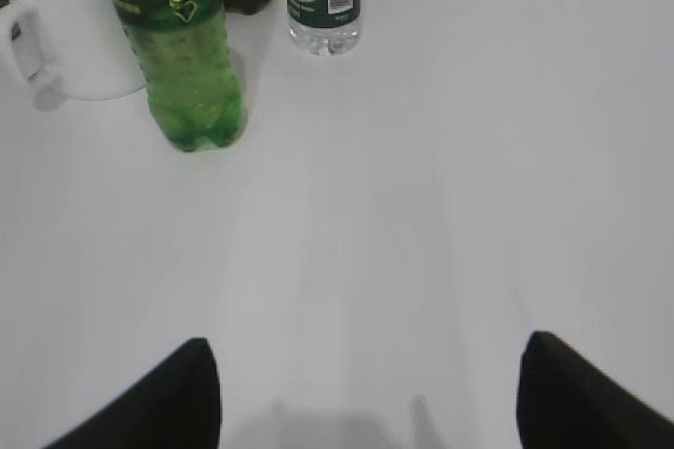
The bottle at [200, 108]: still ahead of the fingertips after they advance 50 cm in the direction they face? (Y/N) N
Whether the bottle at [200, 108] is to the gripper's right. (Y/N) N
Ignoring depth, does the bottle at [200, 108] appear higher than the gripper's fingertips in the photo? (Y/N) Y
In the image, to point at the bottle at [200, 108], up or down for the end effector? up
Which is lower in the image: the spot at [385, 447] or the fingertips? the spot at [385, 447]
